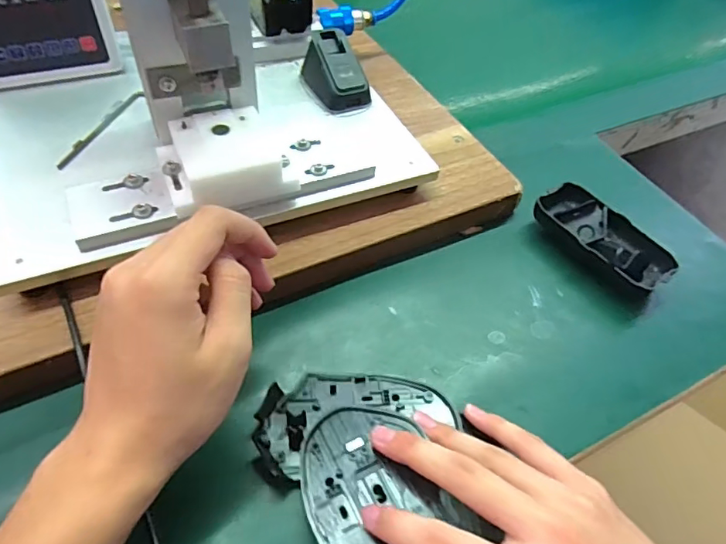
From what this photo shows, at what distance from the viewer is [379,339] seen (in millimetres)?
357

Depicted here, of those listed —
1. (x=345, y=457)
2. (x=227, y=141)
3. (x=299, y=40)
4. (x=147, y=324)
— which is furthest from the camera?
(x=299, y=40)

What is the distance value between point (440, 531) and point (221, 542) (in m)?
0.12

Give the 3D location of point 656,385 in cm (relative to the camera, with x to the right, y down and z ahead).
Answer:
(20.2, 7.9, 35.9)

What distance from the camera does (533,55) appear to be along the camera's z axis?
1.15 m

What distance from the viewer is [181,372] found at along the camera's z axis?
231mm

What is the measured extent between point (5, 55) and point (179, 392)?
33.6cm

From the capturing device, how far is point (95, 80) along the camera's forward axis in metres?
0.42

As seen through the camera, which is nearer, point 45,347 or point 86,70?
point 45,347

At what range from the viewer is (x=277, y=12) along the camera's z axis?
1.466 ft

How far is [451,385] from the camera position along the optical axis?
33.9 centimetres

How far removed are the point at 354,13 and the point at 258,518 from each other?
444mm

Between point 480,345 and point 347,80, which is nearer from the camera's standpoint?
point 480,345

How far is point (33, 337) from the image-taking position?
12.05 inches

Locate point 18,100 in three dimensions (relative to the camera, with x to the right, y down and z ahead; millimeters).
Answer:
(-267, -132, 402)

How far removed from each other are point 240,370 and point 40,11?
13.17 inches

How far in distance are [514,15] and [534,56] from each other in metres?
0.10

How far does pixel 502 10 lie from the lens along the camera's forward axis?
3.664 feet

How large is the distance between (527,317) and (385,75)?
291mm

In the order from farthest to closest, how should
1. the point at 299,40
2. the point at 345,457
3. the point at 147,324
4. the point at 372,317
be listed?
the point at 299,40, the point at 372,317, the point at 345,457, the point at 147,324

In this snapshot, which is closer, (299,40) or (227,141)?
(227,141)

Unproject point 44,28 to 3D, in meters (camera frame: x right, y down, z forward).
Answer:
(-0.244, -0.186, 0.398)

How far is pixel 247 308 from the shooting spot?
253 mm
